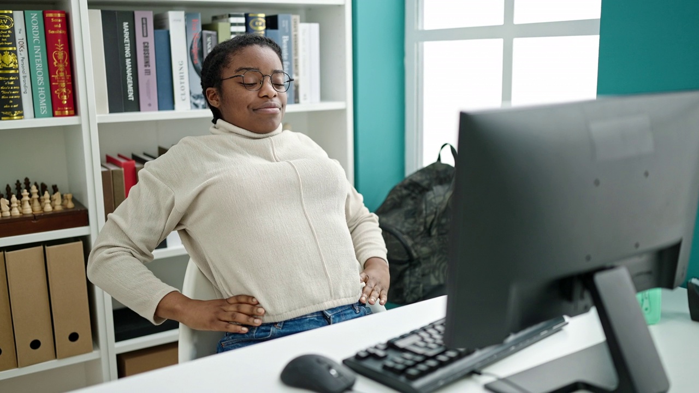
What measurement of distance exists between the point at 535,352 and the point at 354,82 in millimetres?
1729

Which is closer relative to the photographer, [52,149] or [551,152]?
[551,152]

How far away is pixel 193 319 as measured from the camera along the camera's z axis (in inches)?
52.7

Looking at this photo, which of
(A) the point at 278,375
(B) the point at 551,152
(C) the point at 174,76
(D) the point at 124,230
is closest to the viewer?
(B) the point at 551,152

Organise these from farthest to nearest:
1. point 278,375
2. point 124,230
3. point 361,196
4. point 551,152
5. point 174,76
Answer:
point 174,76, point 361,196, point 124,230, point 278,375, point 551,152

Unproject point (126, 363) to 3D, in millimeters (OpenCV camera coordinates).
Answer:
(-786, 589, 2246)

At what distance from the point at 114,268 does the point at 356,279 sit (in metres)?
0.54

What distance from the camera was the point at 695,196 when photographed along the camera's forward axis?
99 centimetres

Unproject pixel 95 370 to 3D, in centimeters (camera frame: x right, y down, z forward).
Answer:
(-91, 62, 227)

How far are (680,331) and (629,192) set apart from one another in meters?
0.44

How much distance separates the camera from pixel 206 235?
4.70ft

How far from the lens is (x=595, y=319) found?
118 cm

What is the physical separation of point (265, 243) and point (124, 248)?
305 mm

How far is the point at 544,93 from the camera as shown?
7.09 ft

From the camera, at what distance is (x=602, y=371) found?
96cm

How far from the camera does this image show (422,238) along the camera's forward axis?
2.25 metres

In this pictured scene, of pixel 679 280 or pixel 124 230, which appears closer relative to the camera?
pixel 679 280

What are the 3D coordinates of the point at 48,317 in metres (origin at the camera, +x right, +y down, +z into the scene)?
(-0.98, 0.40, 2.07)

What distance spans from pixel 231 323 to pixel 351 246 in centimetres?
35

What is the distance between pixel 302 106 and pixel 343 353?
1513 millimetres

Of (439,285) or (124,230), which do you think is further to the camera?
(439,285)

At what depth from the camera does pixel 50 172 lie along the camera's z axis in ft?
7.48

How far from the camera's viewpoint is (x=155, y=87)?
216cm
